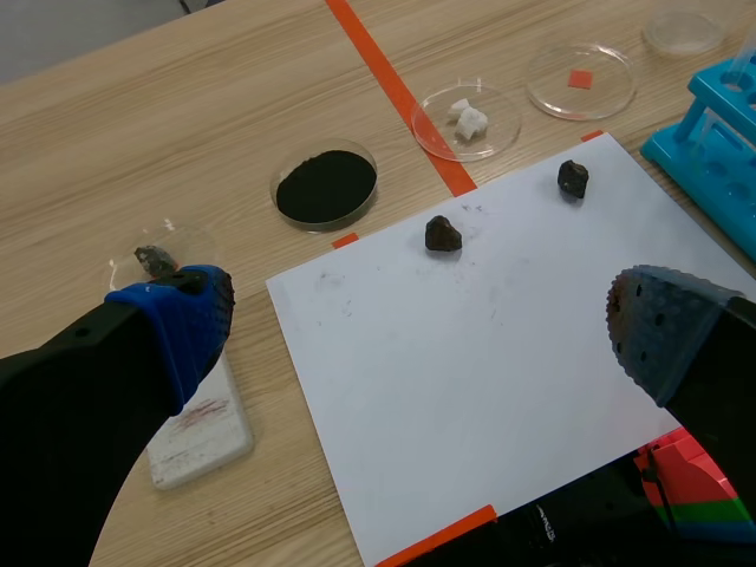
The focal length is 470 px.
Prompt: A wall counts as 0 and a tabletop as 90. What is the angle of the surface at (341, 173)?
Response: 88 degrees

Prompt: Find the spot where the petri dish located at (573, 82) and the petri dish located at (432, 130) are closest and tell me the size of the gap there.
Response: 0.018 metres

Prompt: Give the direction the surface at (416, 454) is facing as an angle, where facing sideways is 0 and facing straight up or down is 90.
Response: 90 degrees

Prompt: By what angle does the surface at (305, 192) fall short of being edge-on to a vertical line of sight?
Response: 88 degrees

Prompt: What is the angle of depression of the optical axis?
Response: 60 degrees

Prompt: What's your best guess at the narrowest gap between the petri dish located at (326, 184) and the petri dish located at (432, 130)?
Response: 0.043 metres

